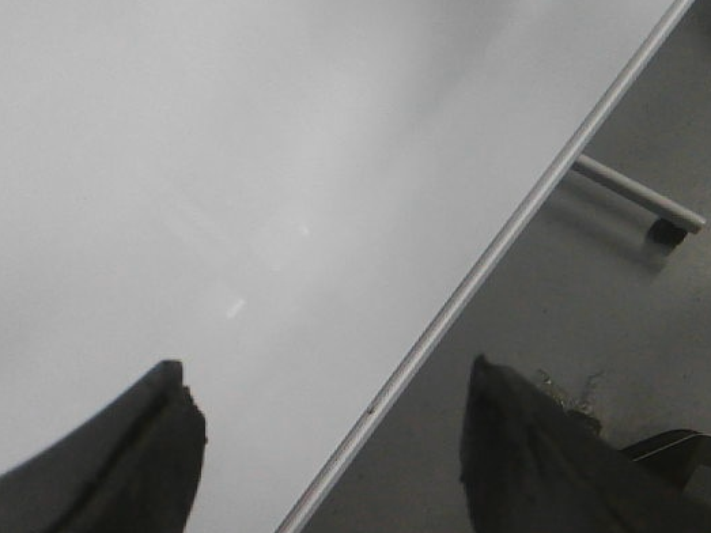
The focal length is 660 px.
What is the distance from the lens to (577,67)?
0.489 meters

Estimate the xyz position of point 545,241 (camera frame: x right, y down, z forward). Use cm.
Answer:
(34.5, -4.6, 122.3)

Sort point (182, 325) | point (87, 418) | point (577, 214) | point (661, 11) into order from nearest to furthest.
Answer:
1. point (87, 418)
2. point (182, 325)
3. point (661, 11)
4. point (577, 214)

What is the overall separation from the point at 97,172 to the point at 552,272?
3.339ft

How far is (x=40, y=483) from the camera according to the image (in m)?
0.080

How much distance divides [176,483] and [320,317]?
0.953 feet

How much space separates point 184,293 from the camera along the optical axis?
337 millimetres

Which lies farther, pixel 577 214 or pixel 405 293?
pixel 577 214

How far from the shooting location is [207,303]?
34.7 cm

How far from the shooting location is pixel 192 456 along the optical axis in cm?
11.5

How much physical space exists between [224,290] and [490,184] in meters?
0.209

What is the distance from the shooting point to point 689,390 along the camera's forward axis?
1101 millimetres

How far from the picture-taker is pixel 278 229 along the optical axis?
1.193 ft

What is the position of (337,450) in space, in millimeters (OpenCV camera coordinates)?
(-12, 119, 432)

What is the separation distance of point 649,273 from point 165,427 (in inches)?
47.69

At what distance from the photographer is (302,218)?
372 mm

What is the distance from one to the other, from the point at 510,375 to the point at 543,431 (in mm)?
19

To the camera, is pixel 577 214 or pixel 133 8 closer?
pixel 133 8

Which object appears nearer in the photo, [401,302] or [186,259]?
[186,259]

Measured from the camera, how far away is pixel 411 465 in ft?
3.564

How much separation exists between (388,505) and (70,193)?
2.931 ft

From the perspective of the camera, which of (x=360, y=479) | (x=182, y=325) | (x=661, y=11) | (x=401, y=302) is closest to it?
(x=182, y=325)

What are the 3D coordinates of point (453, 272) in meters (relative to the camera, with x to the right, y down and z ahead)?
(0.068, 0.004, 0.462)
